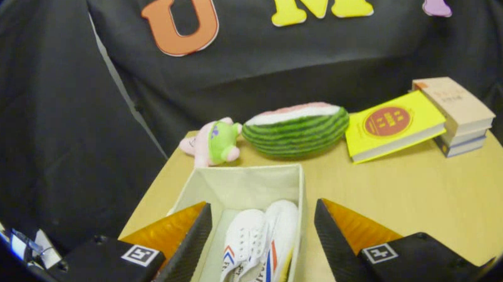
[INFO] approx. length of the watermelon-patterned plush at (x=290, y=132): 283 mm
